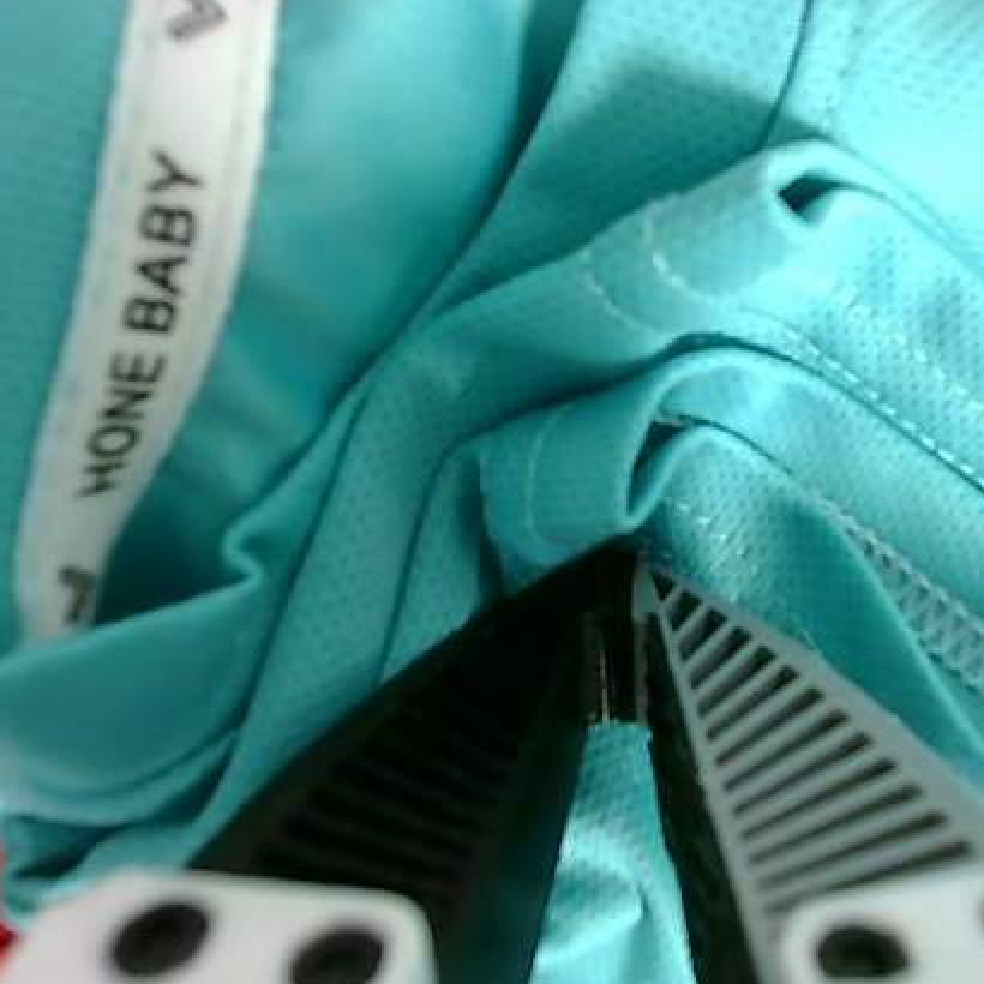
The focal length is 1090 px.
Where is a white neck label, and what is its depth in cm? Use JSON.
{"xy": [200, 37], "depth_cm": 9.9}
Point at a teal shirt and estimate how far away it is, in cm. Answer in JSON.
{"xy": [978, 318], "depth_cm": 12.1}
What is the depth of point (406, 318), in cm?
11.8
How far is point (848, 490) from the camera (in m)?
0.13
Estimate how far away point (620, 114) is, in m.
0.11
